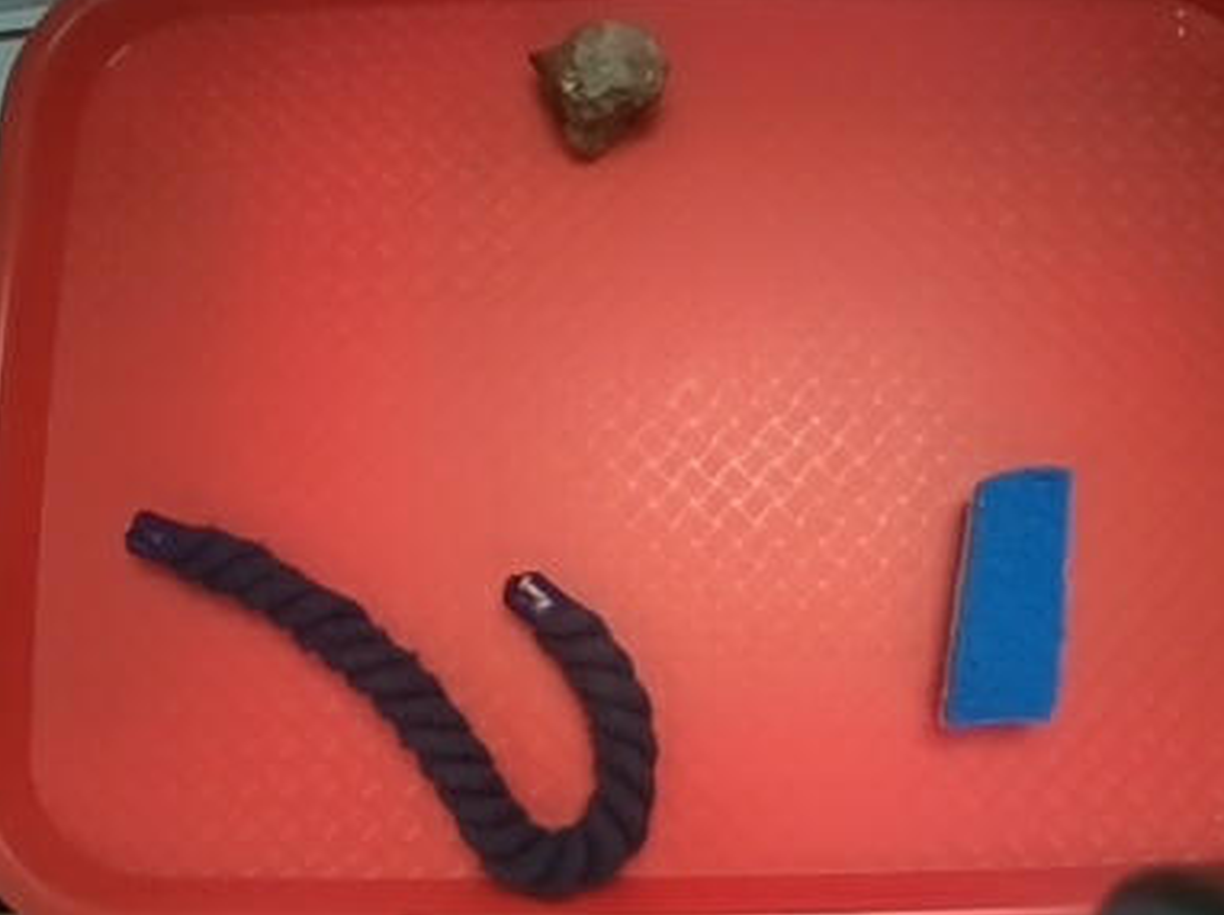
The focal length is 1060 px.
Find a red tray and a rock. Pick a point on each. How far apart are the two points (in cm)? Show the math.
Red tray: pixel (676, 778), depth ~ 28.9 cm
Rock: pixel (605, 88), depth ~ 29.2 cm
Gap in the image plane ~ 19.2 cm
Depth gap = 29.2 - 28.9 = 0.3 cm
Straight-line distance = sqrt(gap in the image plane**2 + depth gap**2) = sqrt(19.2**2 + 0.3**2) = 19.2 cm
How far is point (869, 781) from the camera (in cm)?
29.1
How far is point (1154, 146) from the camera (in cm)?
31.7
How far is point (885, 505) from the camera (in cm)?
30.2
